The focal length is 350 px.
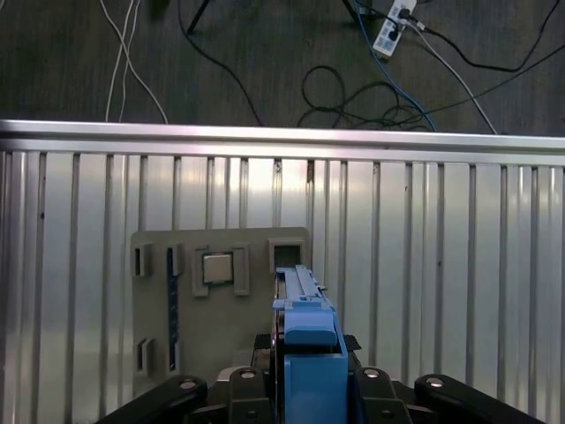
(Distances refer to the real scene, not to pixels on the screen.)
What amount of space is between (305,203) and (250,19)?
43.56 inches

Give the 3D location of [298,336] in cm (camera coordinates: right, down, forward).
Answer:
(0.6, 4.1, 12.0)

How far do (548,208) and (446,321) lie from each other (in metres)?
0.192

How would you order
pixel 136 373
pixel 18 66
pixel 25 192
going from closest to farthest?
pixel 136 373
pixel 25 192
pixel 18 66

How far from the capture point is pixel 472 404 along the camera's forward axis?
9.9cm

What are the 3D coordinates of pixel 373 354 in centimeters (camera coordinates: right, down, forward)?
(11.3, 16.8, 42.2)

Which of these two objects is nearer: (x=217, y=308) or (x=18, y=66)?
(x=217, y=308)

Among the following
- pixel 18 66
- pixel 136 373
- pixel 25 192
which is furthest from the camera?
pixel 18 66

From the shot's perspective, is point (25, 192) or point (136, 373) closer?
point (136, 373)

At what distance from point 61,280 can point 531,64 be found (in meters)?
1.654

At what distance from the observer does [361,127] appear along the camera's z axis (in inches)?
50.38

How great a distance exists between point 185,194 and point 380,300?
0.267 m

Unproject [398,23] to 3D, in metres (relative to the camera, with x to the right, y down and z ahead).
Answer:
(0.425, -0.692, 1.247)

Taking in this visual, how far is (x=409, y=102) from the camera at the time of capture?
1.289 m

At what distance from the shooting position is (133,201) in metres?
0.417

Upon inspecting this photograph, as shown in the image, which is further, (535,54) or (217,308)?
(535,54)

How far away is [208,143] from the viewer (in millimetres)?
423

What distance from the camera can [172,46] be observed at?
1264mm

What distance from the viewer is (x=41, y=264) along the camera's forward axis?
41.6cm

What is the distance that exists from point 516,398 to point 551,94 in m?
1.351

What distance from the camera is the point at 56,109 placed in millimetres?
1256

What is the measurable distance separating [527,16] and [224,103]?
1.200 metres

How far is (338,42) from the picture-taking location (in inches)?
50.35
